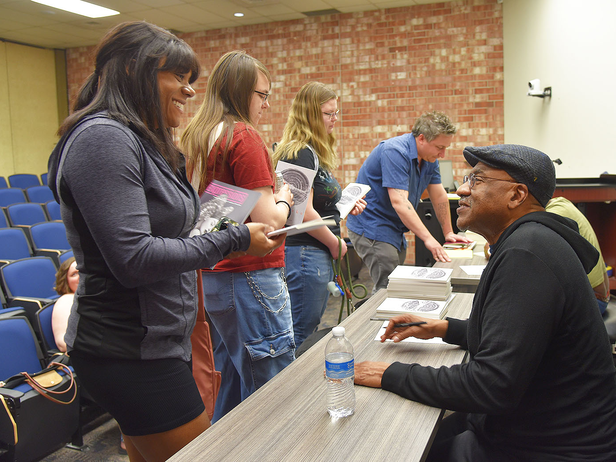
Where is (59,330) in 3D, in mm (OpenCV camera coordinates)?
(-1302, 521, 2625)

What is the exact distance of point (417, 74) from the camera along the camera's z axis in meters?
6.76

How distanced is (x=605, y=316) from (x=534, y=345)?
1.87 m

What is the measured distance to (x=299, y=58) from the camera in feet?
24.1

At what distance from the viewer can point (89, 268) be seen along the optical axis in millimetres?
1084

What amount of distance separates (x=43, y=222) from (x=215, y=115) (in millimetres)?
4761

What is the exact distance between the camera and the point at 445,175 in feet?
20.2

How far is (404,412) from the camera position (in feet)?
3.72

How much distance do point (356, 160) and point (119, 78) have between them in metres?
6.25

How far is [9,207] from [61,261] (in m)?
2.72

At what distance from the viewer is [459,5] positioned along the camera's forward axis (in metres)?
6.44

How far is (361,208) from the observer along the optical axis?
2642 mm

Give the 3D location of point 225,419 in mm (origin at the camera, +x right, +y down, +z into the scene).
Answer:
(-189, 430, 1135)

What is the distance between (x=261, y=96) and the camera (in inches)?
68.5

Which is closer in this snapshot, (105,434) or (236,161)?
(236,161)

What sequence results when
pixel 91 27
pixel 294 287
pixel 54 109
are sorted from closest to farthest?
pixel 294 287
pixel 91 27
pixel 54 109

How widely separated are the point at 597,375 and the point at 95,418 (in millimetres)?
2519

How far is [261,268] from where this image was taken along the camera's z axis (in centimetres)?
166

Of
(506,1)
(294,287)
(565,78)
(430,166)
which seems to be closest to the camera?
(294,287)

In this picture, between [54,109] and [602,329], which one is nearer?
[602,329]

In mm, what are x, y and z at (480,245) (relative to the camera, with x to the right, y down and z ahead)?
(1131, 92, 3205)

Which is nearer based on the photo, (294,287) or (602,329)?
(602,329)

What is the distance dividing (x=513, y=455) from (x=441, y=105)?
20.1 ft
